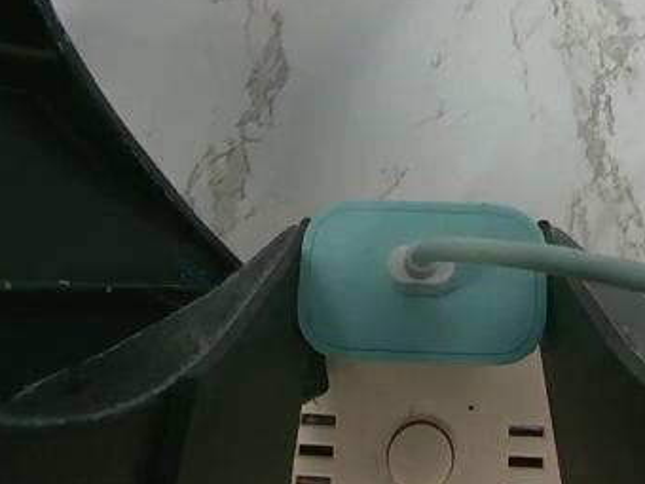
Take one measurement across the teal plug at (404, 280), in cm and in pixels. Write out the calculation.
Physical span ~ 4.2 cm
Endpoints: (301, 278), (545, 285)
Span in the image = sqrt((545 - 301)**2 + (285 - 278)**2) = 244 px
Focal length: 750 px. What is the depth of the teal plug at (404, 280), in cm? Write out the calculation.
Distance from the camera = focal length * physical span / span in the image = 750 * 4.2 / 244 = 12.9 cm
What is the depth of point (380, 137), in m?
0.21
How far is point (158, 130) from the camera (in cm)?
21.1
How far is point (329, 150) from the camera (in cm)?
20.8
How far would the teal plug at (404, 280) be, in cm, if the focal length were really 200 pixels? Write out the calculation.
Distance from the camera = focal length * physical span / span in the image = 200 * 4.2 / 244 = 3.4 cm
